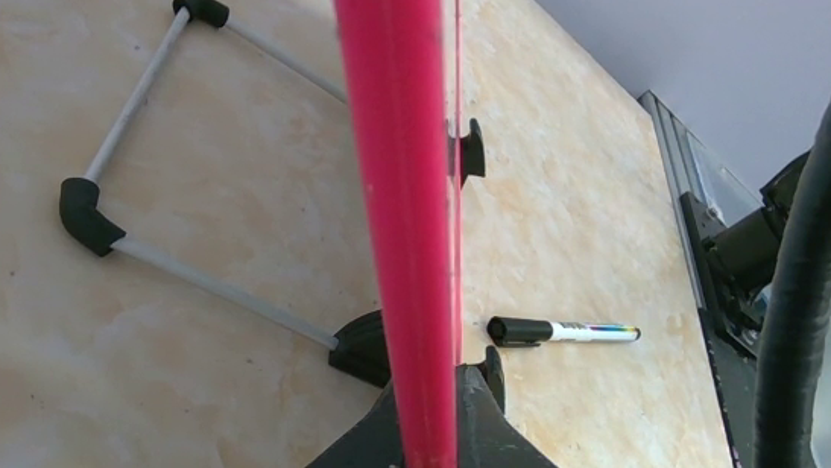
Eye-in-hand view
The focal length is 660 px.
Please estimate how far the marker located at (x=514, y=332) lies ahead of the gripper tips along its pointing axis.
Close to 4.4 inches.

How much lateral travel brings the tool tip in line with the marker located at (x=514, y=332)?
For the marker located at (x=514, y=332): 1.5 inches right.

